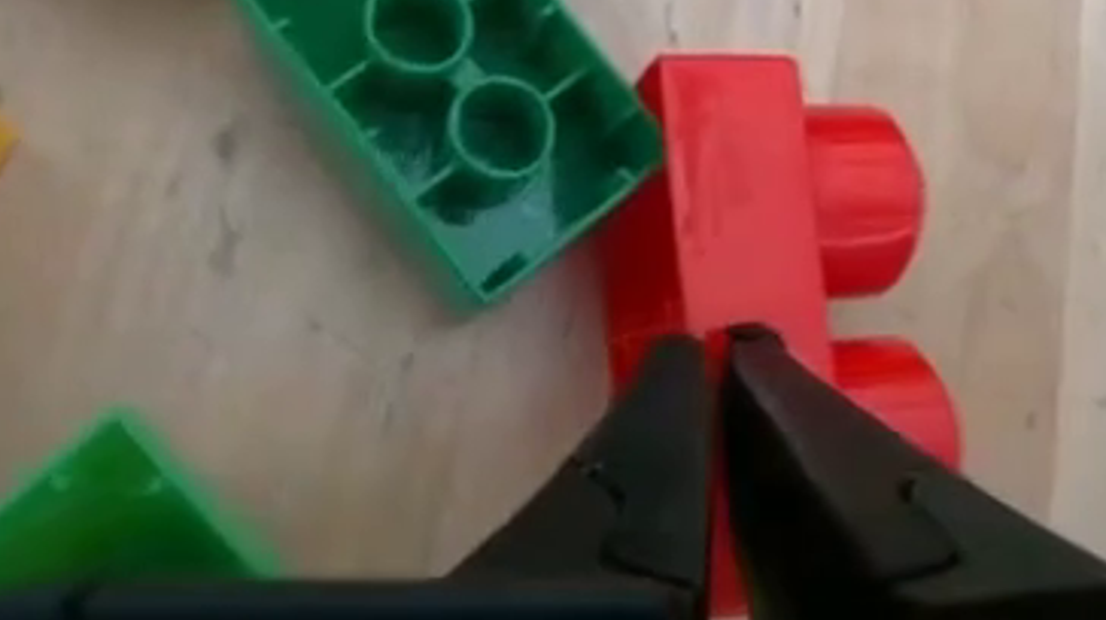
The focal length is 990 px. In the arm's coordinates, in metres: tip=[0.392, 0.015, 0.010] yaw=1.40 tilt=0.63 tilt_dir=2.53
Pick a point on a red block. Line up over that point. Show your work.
Red block: pixel (806, 217)
Going straight down, the gripper lands at: (683, 375)
Error right in the picture: about 0.006 m
Error up in the picture: about 0.016 m
Picture right, in the arm's axes = (cos(yaw), sin(yaw)) = (cos(1.40), sin(1.40)) = (0.170, 0.985)
Picture up, in the arm's axes = (-sin(yaw), cos(yaw)) = (-0.985, 0.170)
Move = error right * picture right + error up * picture up = 0.006 * (0.170, 0.985) + 0.016 * (-0.985, 0.170) = (-0.015, 0.009) m
Goal = tip + move = (0.392, 0.015) + (-0.015, 0.009) = (0.377, 0.024) m
Distance to move = sqrt((-0.015)^2 + 0.009^2) = 0.017 m
Lined up before moving (within 0.02 m)? 0.017 < 0.02, so yes
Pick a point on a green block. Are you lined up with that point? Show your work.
Green block: pixel (442, 110)
Going straight down, the gripper lands at: (683, 375)
Error right in the picture: about -0.031 m
Error up in the picture: about 0.026 m
Picture right, in the arm's axes = (cos(yaw), sin(yaw)) = (cos(1.40), sin(1.40)) = (0.170, 0.985)
Picture up, in the arm's axes = (-sin(yaw), cos(yaw)) = (-0.985, 0.170)
Move = error right * picture right + error up * picture up = -0.031 * (0.170, 0.985) + 0.026 * (-0.985, 0.170) = (-0.031, -0.026) m
Goal = tip + move = (0.392, 0.015) + (-0.031, -0.026) = (0.361, -0.011) m
Distance to move = sqrt((-0.031)^2 + (-0.026)^2) = 0.040 m
Lined up (within 0.02 m)? 0.040 >= 0.02, so no
